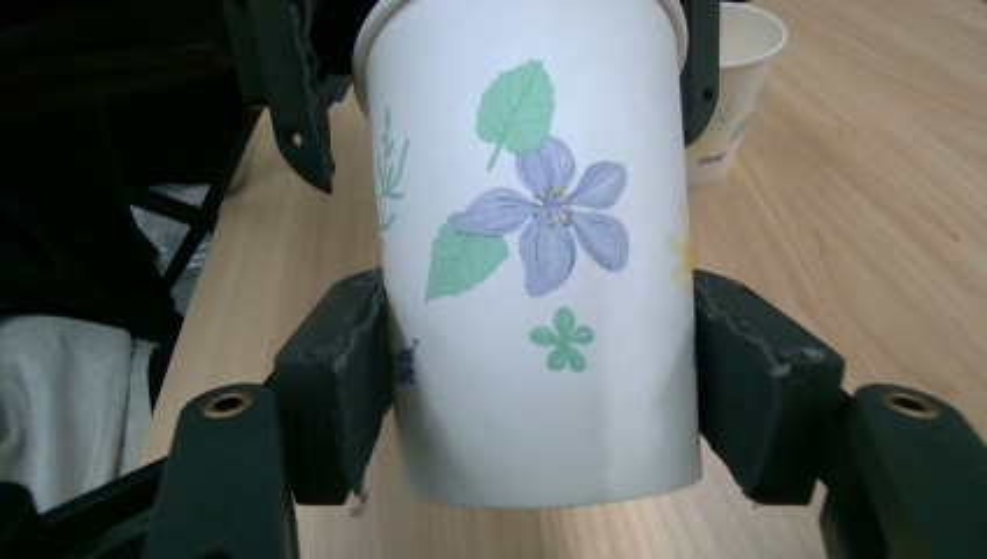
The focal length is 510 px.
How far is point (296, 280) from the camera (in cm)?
29.6
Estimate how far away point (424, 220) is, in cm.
8.2
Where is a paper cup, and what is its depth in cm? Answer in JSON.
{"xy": [520, 89], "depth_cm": 7.7}
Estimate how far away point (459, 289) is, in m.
0.08
